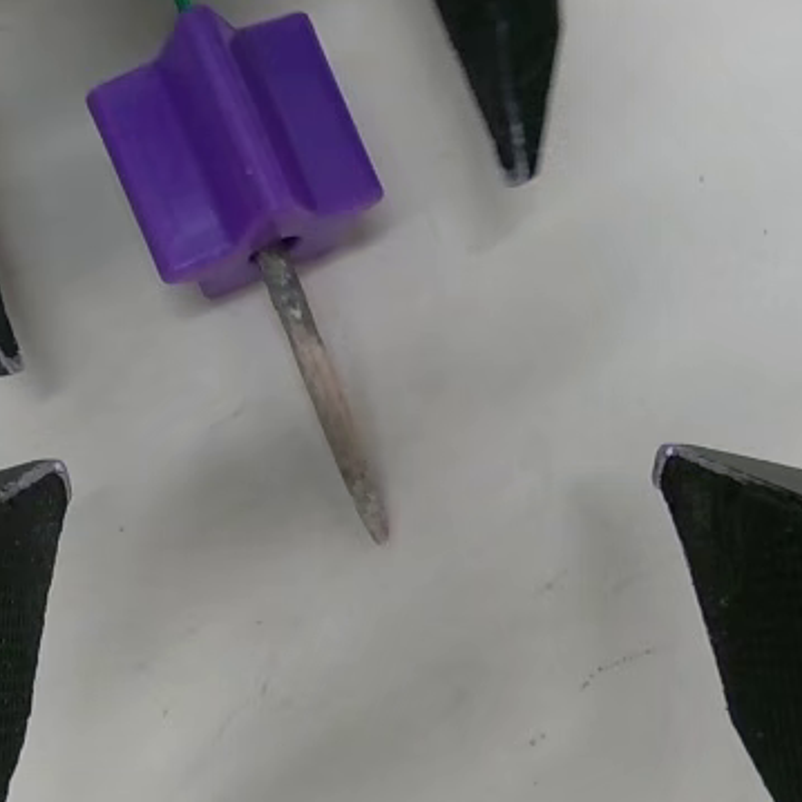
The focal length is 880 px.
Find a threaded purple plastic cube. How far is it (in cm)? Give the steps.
Pixel: (228, 135)
Opposite edges: (180, 17), (275, 242)
Size in pixels = √((275 − 180)² + (242 − 17)²) = 244 px
Physical size ≈ 3.1 cm
Depth = focal length × physical size / size in pixels = 880 × 3.1 / 244 = 11.2 cm
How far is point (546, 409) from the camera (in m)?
0.127
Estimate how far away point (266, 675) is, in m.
0.121
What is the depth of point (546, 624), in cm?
12.3
